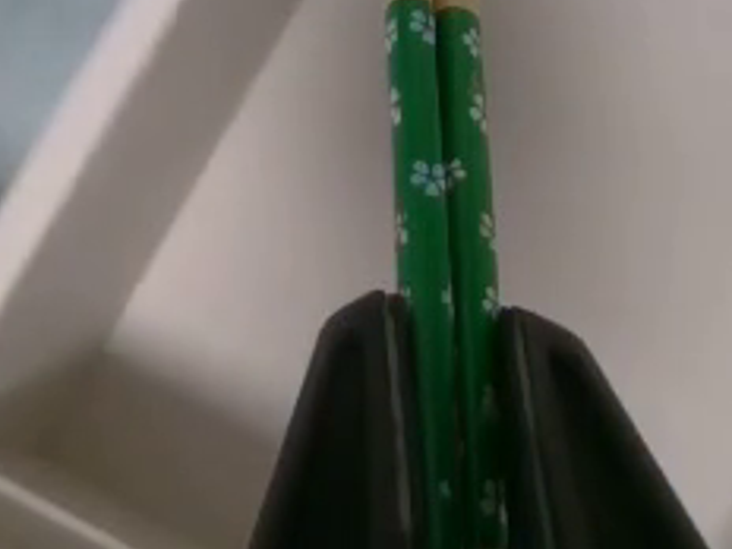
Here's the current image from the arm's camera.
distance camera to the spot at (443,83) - 16 cm
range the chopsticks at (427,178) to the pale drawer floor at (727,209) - 40 cm
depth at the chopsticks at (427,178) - 14 cm
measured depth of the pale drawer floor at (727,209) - 51 cm
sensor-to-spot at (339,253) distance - 49 cm
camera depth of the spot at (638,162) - 51 cm
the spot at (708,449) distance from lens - 48 cm
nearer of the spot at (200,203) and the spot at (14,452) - the spot at (14,452)
